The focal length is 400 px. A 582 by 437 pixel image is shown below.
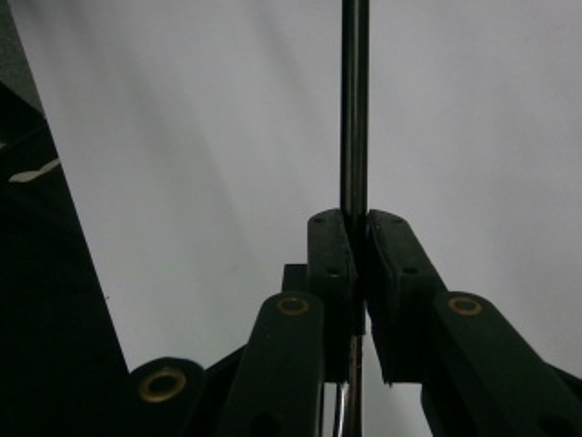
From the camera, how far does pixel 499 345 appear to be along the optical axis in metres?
0.059

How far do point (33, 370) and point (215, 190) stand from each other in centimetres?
16.1

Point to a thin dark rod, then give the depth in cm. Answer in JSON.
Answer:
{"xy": [353, 101], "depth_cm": 8.6}

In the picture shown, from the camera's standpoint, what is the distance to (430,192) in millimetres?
198

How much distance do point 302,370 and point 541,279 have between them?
17.4cm

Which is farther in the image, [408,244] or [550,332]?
[550,332]

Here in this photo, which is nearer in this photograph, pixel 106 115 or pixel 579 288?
pixel 579 288

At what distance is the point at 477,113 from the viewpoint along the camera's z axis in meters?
0.199

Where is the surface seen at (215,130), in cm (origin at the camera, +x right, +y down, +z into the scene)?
(-4.2, -4.9, 22.5)

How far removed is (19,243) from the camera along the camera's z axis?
0.286 meters

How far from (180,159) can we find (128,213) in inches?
1.66

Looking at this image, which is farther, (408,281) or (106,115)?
(106,115)

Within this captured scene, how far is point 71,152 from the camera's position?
9.40 inches

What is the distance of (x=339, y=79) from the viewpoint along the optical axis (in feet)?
0.708

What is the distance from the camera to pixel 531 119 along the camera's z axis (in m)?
0.193

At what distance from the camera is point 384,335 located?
80mm

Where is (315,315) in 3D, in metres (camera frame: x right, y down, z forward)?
(0.004, 0.017, 0.067)

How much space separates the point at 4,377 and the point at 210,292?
5.52 inches
